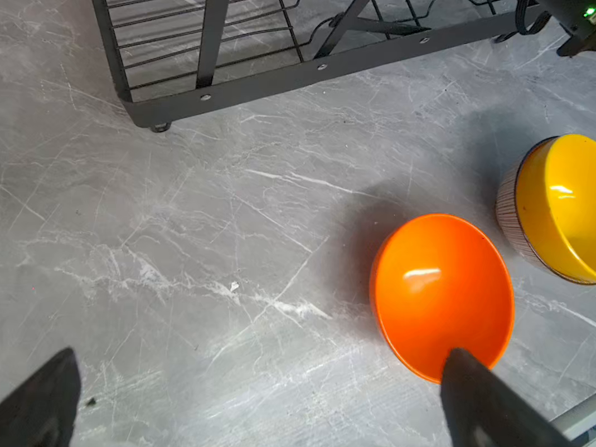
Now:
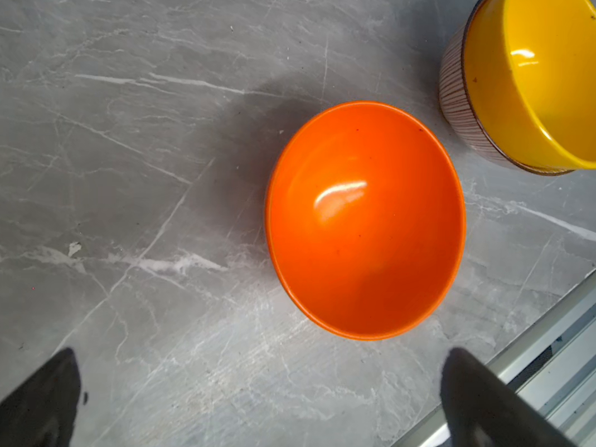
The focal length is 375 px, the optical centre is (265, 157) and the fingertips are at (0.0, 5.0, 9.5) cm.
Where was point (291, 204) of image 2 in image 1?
[386, 278]
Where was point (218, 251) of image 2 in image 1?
[326, 304]
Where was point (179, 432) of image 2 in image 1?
[290, 434]
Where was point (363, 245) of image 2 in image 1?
[436, 316]
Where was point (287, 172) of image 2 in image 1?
[386, 256]
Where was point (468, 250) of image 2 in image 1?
[515, 335]
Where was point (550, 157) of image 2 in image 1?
[580, 271]
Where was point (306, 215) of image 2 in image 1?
[395, 287]
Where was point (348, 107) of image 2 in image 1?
[431, 217]
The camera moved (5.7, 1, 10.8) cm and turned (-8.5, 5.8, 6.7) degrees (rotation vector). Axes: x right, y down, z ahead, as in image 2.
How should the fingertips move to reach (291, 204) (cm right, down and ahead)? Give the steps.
In image 1: (386, 278)
Lens distortion: small
With the camera's turn undone = (386, 278) rotated by (8.5, -5.8, -6.7) degrees = (351, 205)
Parallax in x = 351 − 291 = 60 px
Pixels from centre = 351 − 265 = 86 px
Depth = (focal length × move right − pixels from centre × move ahead) / parallax = (375 × 5.7 − 86 × 10.8) / 60 = (2137.5 − 928.8) / 60 = 1208.7 / 60 = 20.1 cm
Right of the camera = (x − centre x) × depth / focal length = (291 − 265) × 20.1 / 375 = 1.4 cm
Down from the camera = (y − centre y) × depth / focal length = (204 − 157) × 20.1 / 375 = 2.5 cm
Offset = (right, down, depth) − fingertips = (1.4, 2.5, 20.1) − (0.0, 5.0, 9.5) = (1.4, -2.5, 10.6) cm
Between the fingers? no
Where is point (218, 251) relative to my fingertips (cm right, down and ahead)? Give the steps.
In image 1: (326, 304)
Lens distortion: small
With the camera's turn undone = (326, 304) rotated by (8.5, -5.8, -6.7) degrees = (298, 236)
Parallax in x = 298 − 218 = 80 px
Pixels from centre = 298 − 265 = 33 px
Depth = (focal length × move right − pixels from centre × move ahead) / parallax = (375 × 5.7 − 33 × 10.8) / 80 = (2137.5 − 356.4) / 80 = 1781.1 / 80 = 22.3 cm
Right of the camera ≈ -2.8 cm
Down from the camera ≈ 5.2 cm
Offset = (right, down, depth) − fingertips = (-2.8, 5.2, 22.3) − (0.0, 5.0, 9.5) = (-2.8, 0.2, 12.8) cm
Between the fingers? no
